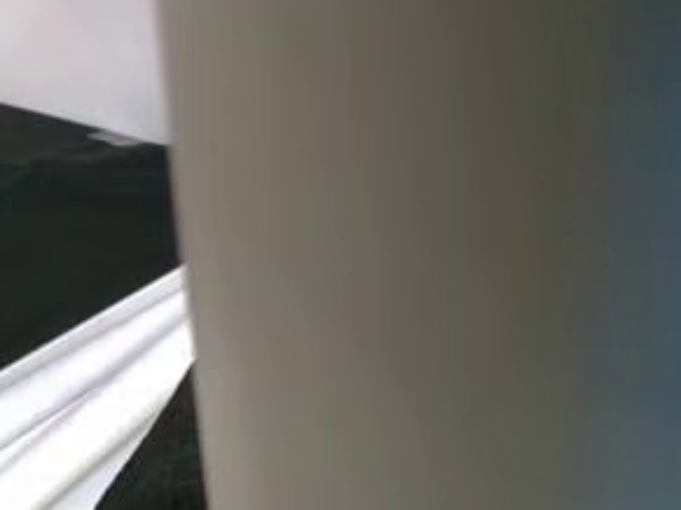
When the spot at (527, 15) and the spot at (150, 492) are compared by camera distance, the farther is the spot at (150, 492).
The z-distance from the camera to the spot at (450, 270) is 0.052 m.
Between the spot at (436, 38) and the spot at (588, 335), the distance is 0.018 m.
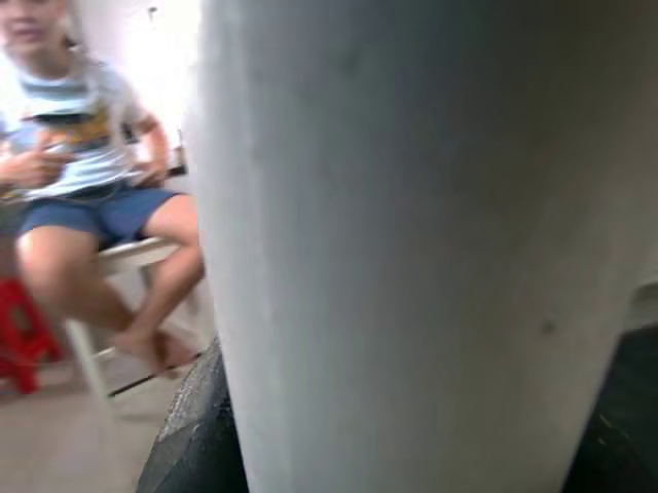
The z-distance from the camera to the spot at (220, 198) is 0.052 m.
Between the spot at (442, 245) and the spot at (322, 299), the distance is 0.016 m.
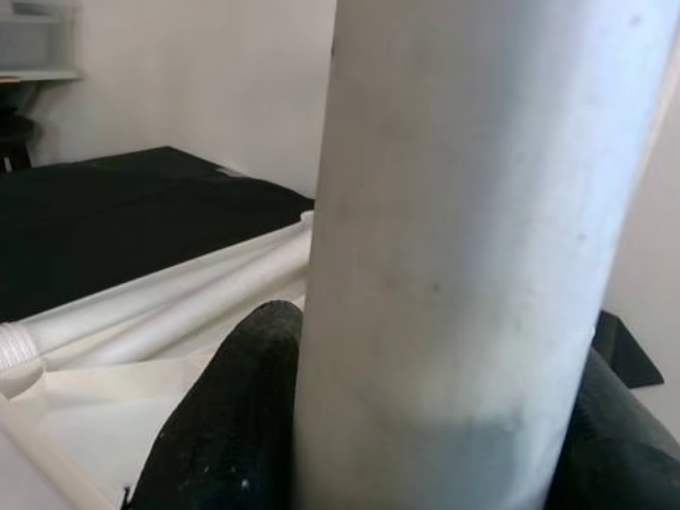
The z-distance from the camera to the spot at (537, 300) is 0.053 m.
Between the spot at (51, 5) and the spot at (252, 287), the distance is 0.756 m.
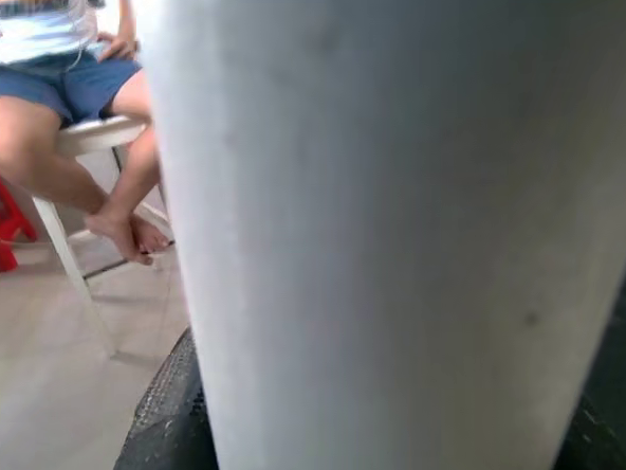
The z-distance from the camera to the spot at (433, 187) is 0.045 m.
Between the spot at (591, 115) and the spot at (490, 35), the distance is 0.014 m.
